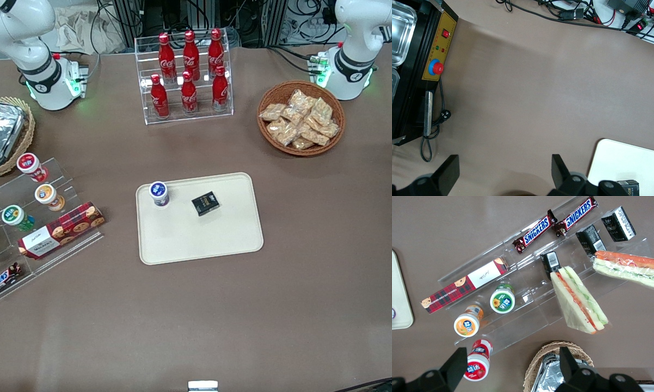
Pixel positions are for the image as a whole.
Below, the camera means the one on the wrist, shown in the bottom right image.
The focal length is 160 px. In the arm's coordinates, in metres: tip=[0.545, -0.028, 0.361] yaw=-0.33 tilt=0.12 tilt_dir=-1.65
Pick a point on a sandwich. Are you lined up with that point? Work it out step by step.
Sandwich: at (625, 267)
Spot straight below the gripper: (518, 283)
Gap right in the picture: about 0.215 m
Gap up in the picture: about 0.061 m
Picture right, in the arm's axes = (cos(yaw), sin(yaw)) = (cos(-0.33), sin(-0.33)) = (0.946, -0.324)
Picture up, in the arm's axes = (-sin(yaw), cos(yaw)) = (0.324, 0.946)
Move = gap right * picture right + gap up * picture up = 0.215 * (0.946, -0.324) + 0.061 * (0.324, 0.946) = (0.223, -0.012) m
New position = tip + move = (0.545, -0.028) + (0.223, -0.012) = (0.768, -0.040) m
Distance to move = sqrt(0.223^2 + (-0.012)^2) = 0.223 m
Lined up (within 0.02 m)? 0.223 >= 0.02, so no
